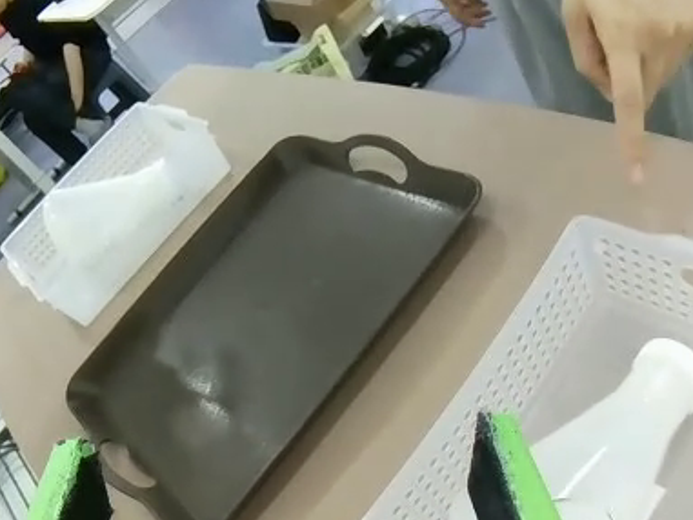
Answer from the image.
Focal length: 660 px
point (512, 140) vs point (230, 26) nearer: point (512, 140)
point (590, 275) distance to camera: 455 millimetres
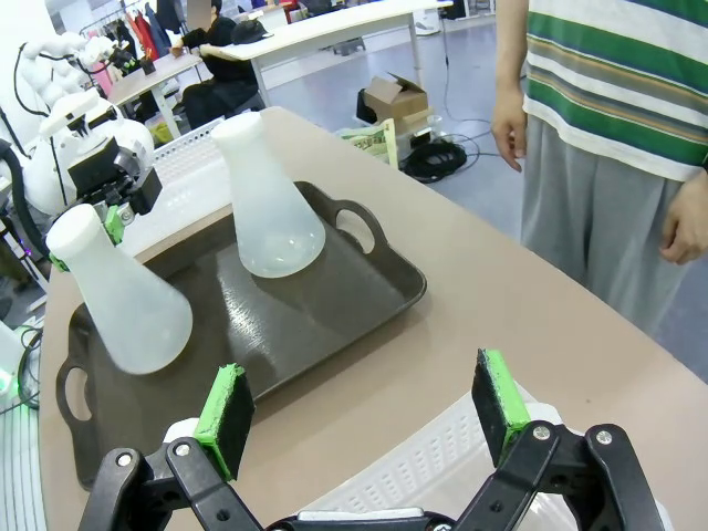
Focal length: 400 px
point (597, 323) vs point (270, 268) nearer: point (597, 323)
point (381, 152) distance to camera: 1973 millimetres
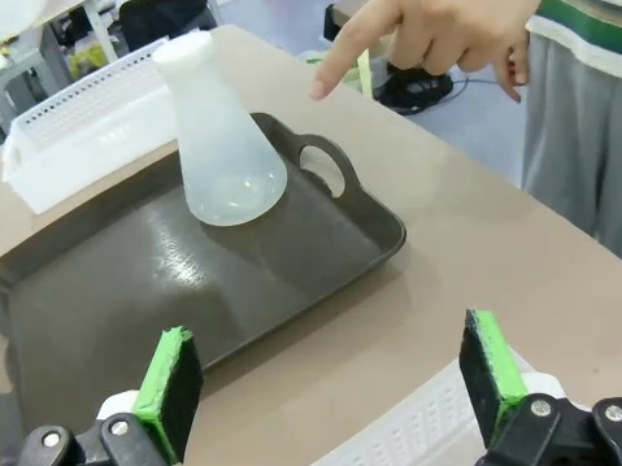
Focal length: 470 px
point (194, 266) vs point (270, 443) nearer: point (270, 443)
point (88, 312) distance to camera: 416 millimetres
